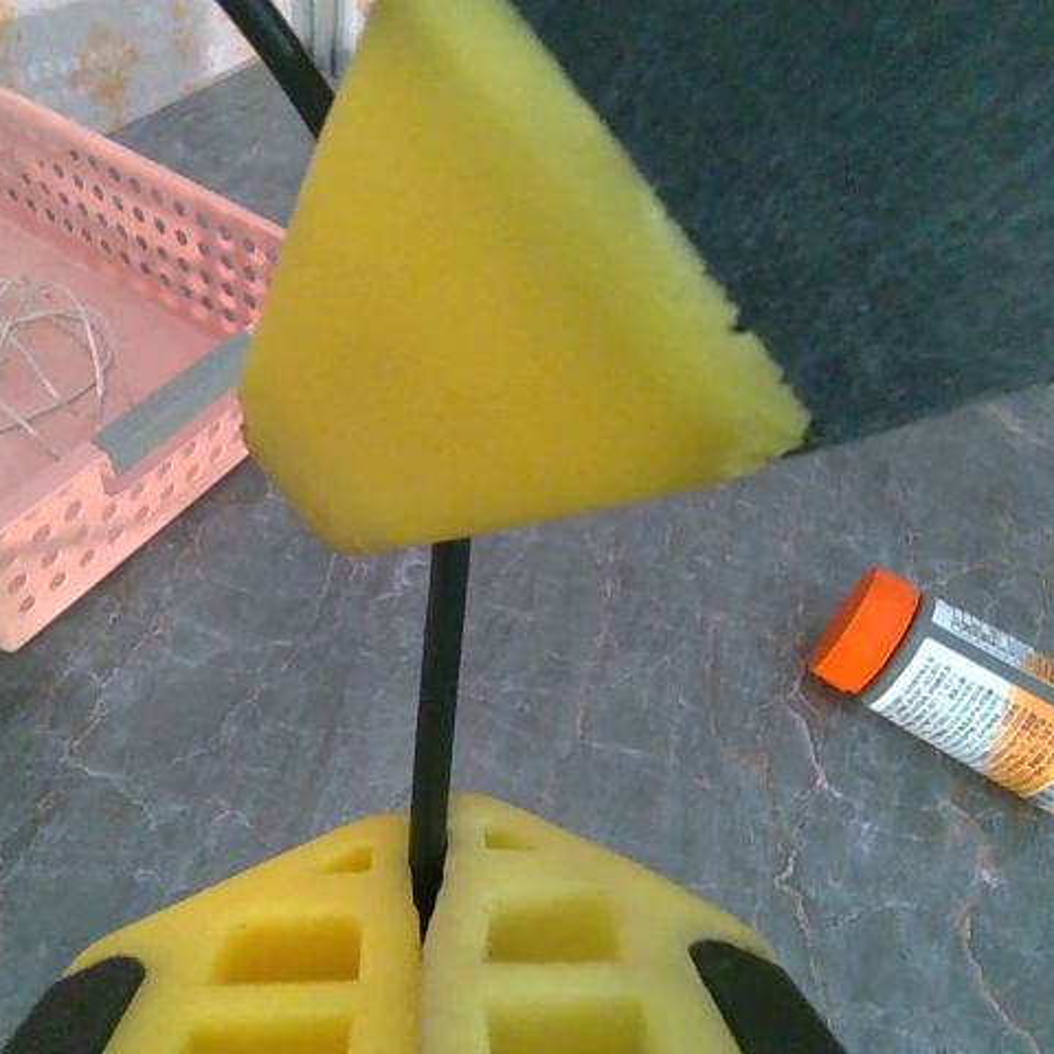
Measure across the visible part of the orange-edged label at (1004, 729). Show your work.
True size: about 3.7 cm
Endpoints: (981, 772), (1027, 689)
Size in the image = sqrt((1027 - 981)^2 + (772 - 689)^2) = 95 px
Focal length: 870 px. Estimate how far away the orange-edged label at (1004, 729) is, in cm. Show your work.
Distance = focal length * true size / size in the image = 870 * 3.7 / 95 = 33.9 cm
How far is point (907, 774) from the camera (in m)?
0.347
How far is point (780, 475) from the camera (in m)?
0.446
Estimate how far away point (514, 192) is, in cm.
4.5
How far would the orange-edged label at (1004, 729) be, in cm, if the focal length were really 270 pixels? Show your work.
Distance = focal length * true size / size in the image = 270 * 3.7 / 95 = 10.5 cm
